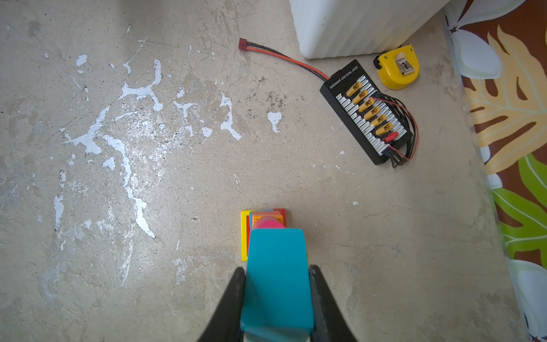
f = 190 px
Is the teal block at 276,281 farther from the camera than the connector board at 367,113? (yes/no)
No.

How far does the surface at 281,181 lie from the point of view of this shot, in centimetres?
27.3cm.

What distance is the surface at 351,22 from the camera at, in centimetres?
23.0cm.

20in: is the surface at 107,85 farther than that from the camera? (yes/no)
No.

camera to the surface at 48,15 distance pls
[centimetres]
26.5cm.

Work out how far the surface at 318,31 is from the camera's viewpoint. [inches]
9.4in.

